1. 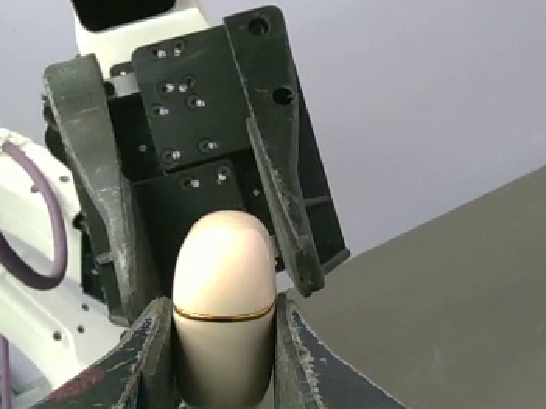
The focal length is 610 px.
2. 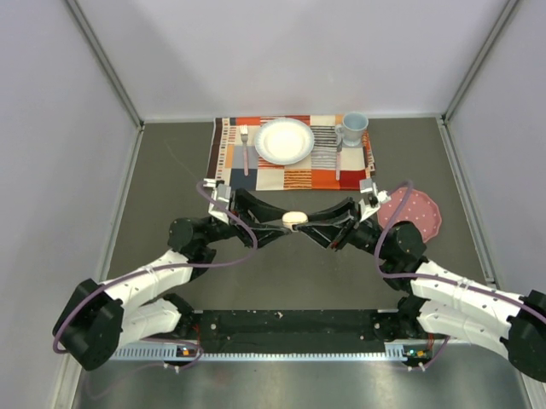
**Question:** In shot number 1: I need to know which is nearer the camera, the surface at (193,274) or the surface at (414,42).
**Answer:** the surface at (193,274)

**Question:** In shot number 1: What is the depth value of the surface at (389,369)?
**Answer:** 57.6 cm

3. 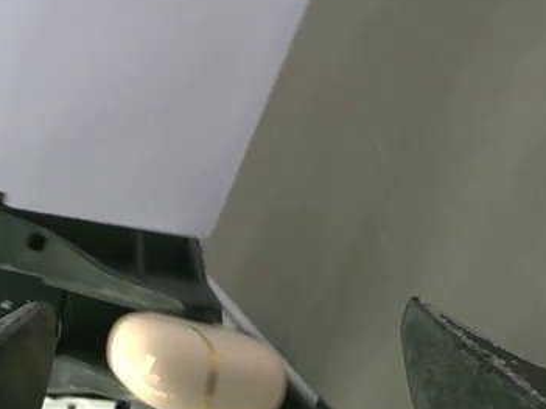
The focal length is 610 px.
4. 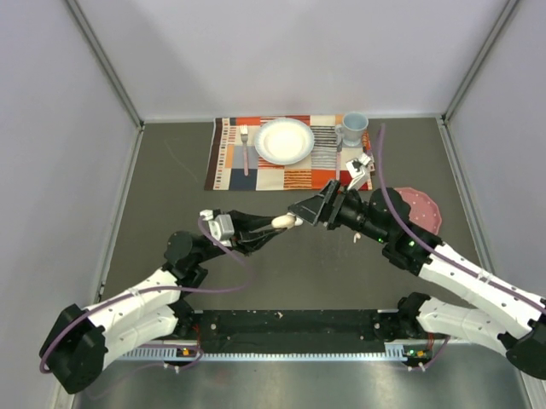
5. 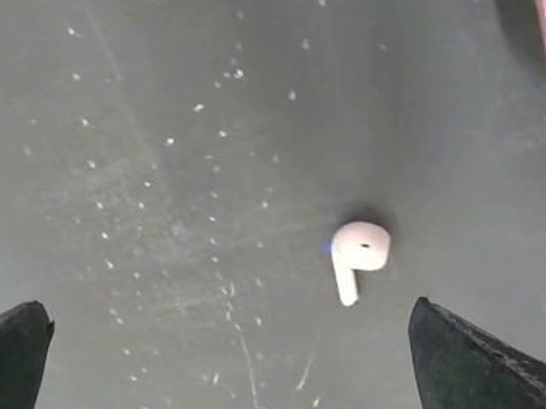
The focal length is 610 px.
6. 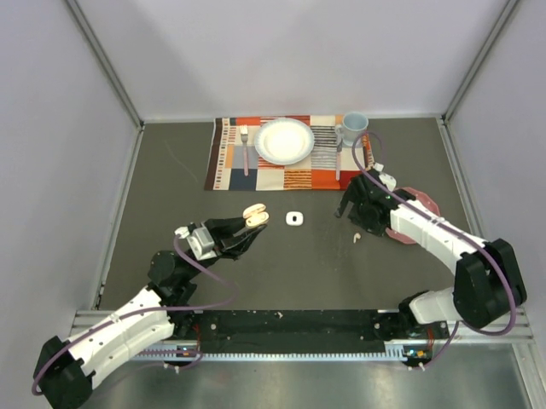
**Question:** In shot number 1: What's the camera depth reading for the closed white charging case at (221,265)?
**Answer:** 12.5 cm

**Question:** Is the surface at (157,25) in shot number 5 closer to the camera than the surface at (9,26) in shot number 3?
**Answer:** yes

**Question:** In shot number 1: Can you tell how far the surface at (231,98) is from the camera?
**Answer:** 23.8 cm

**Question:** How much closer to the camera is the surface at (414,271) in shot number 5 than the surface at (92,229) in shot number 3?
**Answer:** 4.3 cm

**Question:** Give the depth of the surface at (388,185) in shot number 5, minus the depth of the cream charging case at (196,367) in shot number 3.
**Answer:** 2.6 cm

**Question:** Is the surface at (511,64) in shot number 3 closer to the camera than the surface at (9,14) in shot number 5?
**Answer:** no

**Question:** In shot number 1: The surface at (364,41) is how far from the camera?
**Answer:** 75.2 cm

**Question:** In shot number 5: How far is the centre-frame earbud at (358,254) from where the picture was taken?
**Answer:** 19.1 cm

